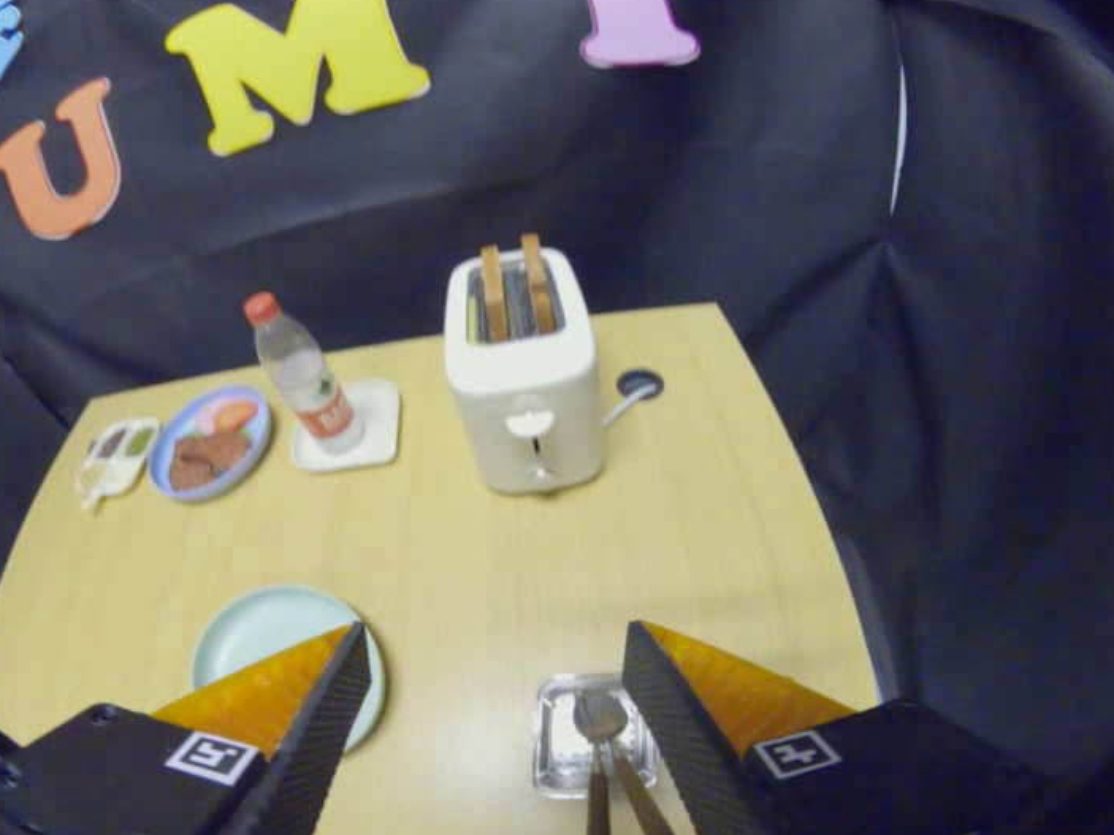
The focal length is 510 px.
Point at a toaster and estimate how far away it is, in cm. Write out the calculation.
Location: (523, 384)
Edges: (452, 391), (596, 347)
Apparent size = sqrt((596 - 452)**2 + (391 - 347)**2) = 151 px
Actual size ~ 11.7 cm
Distance = focal length * actual size / apparent size = 510 * 11.7 / 151 = 39.5 cm
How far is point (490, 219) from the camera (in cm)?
67.5
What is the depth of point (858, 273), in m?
0.651
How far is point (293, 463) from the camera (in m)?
0.574
